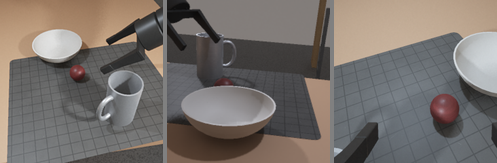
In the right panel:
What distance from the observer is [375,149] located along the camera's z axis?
0.869 ft

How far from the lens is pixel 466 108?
0.947 ft

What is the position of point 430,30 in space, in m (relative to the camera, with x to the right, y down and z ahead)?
(0.036, -0.123, 0.430)

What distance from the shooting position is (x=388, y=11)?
1.653 ft

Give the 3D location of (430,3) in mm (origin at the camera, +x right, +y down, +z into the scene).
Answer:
(42, -229, 516)

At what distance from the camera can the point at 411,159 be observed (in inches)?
9.89

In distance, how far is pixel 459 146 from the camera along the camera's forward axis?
9.97 inches

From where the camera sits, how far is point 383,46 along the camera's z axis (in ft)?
1.329

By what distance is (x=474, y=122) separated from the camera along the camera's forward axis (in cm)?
27.2

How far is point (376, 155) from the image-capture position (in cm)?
26.0

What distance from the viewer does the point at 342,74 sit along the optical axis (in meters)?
0.361
